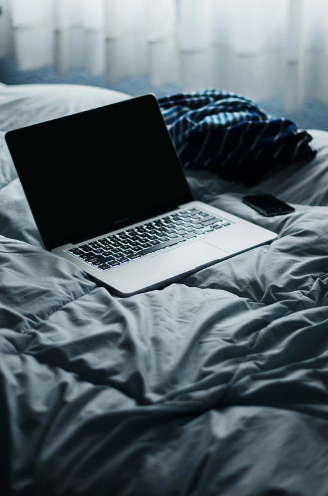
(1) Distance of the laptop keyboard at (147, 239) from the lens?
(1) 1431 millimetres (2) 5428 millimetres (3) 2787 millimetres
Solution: (1) 1431 millimetres
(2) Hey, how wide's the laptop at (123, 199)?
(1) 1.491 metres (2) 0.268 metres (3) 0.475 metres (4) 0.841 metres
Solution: (2) 0.268 metres
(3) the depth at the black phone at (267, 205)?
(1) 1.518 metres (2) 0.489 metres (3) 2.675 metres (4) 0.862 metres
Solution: (1) 1.518 metres
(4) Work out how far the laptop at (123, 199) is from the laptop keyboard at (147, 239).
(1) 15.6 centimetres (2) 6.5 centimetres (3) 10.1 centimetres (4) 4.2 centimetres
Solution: (3) 10.1 centimetres
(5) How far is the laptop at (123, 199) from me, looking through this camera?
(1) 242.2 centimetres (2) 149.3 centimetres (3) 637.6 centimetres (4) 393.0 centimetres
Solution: (2) 149.3 centimetres
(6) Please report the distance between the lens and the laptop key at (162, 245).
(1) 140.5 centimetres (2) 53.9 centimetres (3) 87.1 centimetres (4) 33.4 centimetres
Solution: (1) 140.5 centimetres
